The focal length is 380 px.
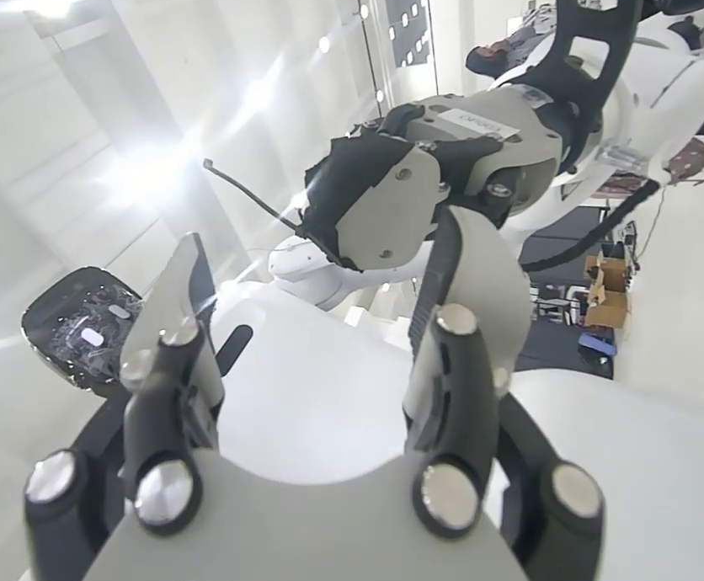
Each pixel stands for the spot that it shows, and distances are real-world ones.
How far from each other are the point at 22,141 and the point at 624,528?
459.1cm

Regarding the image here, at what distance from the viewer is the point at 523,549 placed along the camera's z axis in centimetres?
7.2

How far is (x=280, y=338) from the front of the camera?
42.9 cm

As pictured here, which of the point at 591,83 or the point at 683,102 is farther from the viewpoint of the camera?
the point at 683,102

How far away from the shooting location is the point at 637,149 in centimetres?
21.7

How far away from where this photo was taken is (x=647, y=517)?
0.941ft

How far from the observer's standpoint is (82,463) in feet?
0.230

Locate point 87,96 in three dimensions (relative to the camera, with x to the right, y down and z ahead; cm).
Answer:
(-279.6, -204.1, 338.0)

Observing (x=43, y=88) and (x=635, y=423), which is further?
(x=43, y=88)

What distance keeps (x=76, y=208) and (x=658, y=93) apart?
15.433 feet

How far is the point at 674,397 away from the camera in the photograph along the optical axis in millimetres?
341

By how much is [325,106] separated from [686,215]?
5.088 metres

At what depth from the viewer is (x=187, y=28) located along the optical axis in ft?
12.704

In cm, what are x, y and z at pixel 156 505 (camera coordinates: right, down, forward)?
(-2.9, 3.1, 5.9)

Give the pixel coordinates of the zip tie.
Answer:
[246,197]

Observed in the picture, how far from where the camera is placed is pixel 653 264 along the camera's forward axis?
342.7 cm

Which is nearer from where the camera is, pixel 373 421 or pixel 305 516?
pixel 305 516

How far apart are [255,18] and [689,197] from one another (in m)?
5.162
